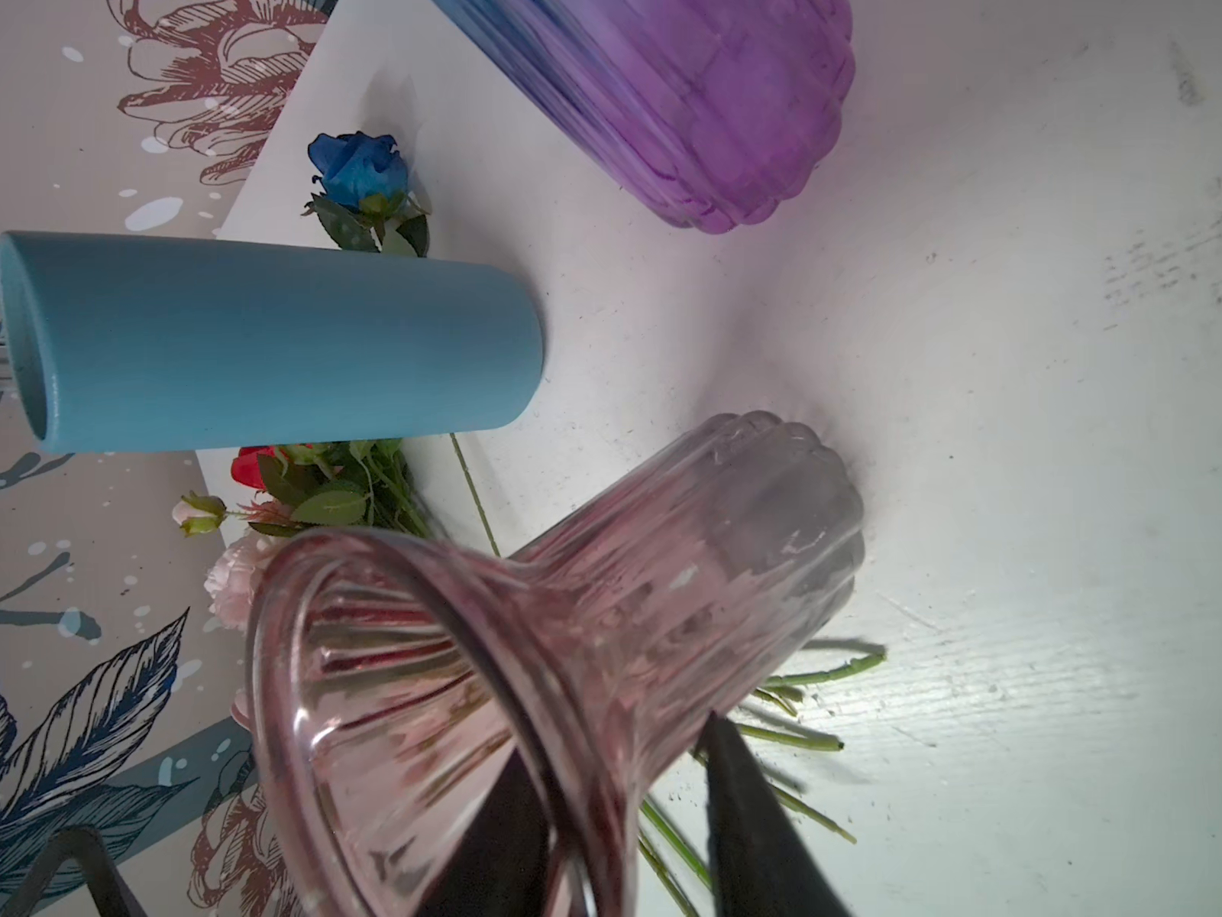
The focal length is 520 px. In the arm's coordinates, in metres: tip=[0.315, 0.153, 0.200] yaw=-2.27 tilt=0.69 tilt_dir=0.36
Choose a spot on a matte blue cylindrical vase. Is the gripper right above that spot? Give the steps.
Matte blue cylindrical vase: pixel (171, 341)
Spot straight below the gripper: (847, 517)
Gap right in the image ≈ -0.186 m
Gap up in the image ≈ 0.072 m
Image right, in the arm's axes = (cos(yaw), sin(yaw)) = (cos(-2.27), sin(-2.27)) = (-0.644, -0.765)
Image up, in the arm's axes = (-sin(yaw), cos(yaw)) = (0.765, -0.644)
Move = gap right × image right + gap up × image up = -0.186 × (-0.644, -0.765) + 0.072 × (0.765, -0.644) = (0.175, 0.096) m
Target = tip + move = (0.315, 0.153) + (0.175, 0.096) = (0.490, 0.249) m
Distance to move = √(0.175² + 0.096²) = 0.200 m
Lined up (within 0.02 m)? 0.200 ≥ 0.02, so no
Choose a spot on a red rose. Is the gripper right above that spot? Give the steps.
Red rose: pixel (247, 466)
Spot straight below the gripper: (847, 517)
Gap right in the image ≈ -0.434 m
Gap up in the image ≈ -0.009 m (as if seen from straight overhead; perspective puts the point's pixel above the landing spot)
Image right, in the arm's axes = (cos(yaw), sin(yaw)) = (cos(-2.27), sin(-2.27)) = (-0.644, -0.765)
Image up, in the arm's axes = (-sin(yaw), cos(yaw)) = (0.765, -0.644)
Move = gap right × image right + gap up × image up = -0.434 × (-0.644, -0.765) + (-0.009) × (0.765, -0.644) = (0.273, 0.338) m
Target = tip + move = (0.315, 0.153) + (0.273, 0.338) = (0.588, 0.491) m
Distance to move = √(0.273² + 0.338²) = 0.434 m
Lined up (within 0.02 m)? 0.434 ≥ 0.02, so no
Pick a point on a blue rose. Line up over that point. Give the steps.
Blue rose: pixel (360, 163)
Spot straight below the gripper: (847, 517)
Gap right in the image ≈ -0.307 m
Gap up in the image ≈ 0.189 m
Image right, in the arm's axes = (cos(yaw), sin(yaw)) = (cos(-2.27), sin(-2.27)) = (-0.644, -0.765)
Image up, in the arm's axes = (-sin(yaw), cos(yaw)) = (0.765, -0.644)
Move = gap right × image right + gap up × image up = -0.307 × (-0.644, -0.765) + 0.189 × (0.765, -0.644) = (0.342, 0.113) m
Target = tip + move = (0.315, 0.153) + (0.342, 0.113) = (0.657, 0.266) m
Distance to move = √(0.342² + 0.113²) = 0.360 m
Already lined up (within 0.02 m)? 0.360 ≥ 0.02, so no
